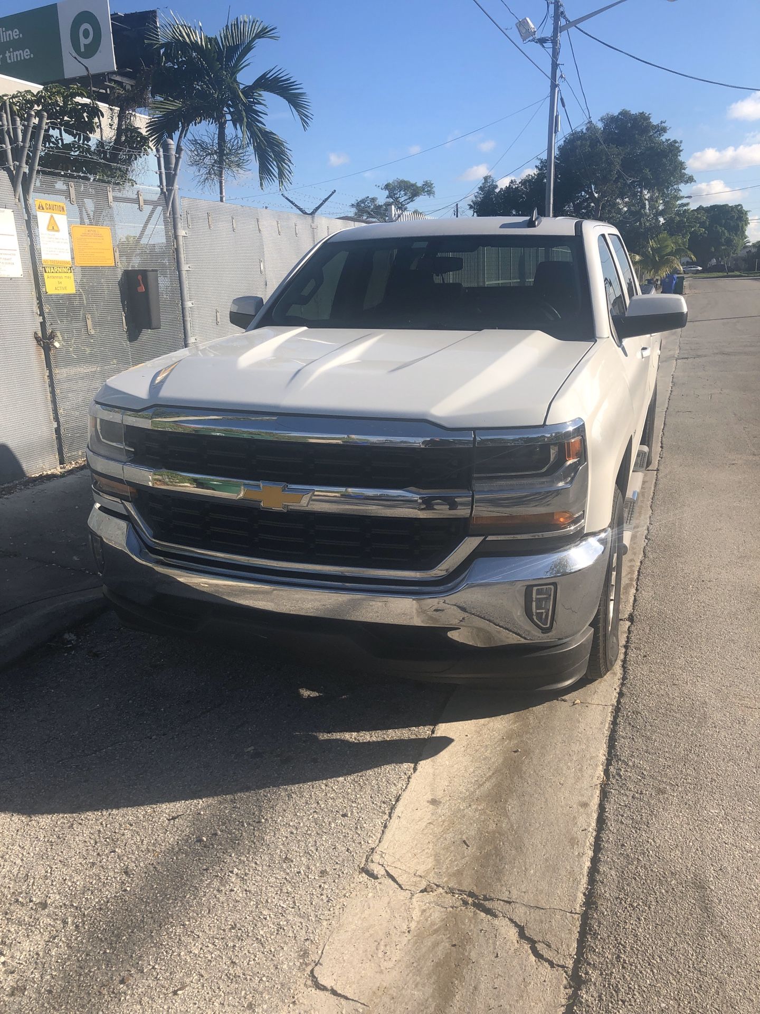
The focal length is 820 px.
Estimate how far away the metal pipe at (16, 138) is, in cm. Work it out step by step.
Edges: (14, 113), (19, 164)
Real size ≈ 38.0 cm
Size in the image = √((19 - 14)² + (164 - 113)²) = 51 px
Depth = focal length × real size / size in the image = 820 × 38.0 / 51 = 611.0 cm
